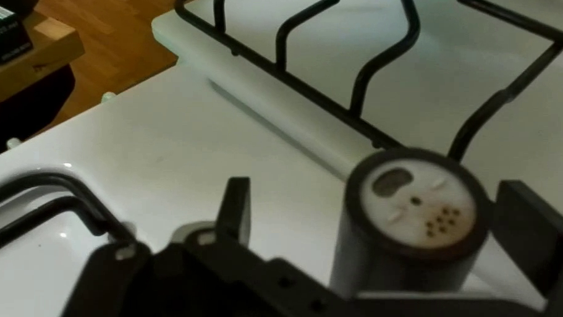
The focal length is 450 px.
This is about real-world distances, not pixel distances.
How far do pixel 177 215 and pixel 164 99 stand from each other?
9.0 centimetres

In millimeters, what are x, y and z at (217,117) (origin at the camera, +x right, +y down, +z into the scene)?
(-39, -25, 277)

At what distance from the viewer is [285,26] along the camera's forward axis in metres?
0.264

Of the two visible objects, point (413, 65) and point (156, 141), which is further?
point (413, 65)

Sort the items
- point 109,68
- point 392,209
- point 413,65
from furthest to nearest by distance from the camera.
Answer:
1. point 109,68
2. point 413,65
3. point 392,209

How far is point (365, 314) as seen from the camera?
0.082 metres

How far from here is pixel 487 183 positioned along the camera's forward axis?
240 millimetres

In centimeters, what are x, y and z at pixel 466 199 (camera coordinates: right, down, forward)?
(4.8, 1.1, 11.7)

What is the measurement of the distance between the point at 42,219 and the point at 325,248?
0.471 ft

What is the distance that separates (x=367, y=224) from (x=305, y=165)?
14.0 cm

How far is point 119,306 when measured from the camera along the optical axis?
0.299 ft

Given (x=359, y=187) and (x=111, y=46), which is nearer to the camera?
(x=359, y=187)

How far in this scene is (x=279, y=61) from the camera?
0.271m

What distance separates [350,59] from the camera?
30.8 centimetres

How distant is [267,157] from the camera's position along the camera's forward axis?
256 mm

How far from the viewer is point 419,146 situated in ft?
0.839

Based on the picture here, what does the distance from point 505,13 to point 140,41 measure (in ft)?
6.091

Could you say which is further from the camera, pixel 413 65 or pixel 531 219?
pixel 413 65

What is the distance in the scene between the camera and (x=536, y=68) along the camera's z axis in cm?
23.8

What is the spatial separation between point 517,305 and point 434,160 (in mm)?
44

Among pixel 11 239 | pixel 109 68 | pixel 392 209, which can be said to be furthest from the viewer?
pixel 109 68

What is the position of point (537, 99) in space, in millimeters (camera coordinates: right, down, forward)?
(161, -37, 284)

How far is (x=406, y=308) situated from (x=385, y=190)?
34 mm
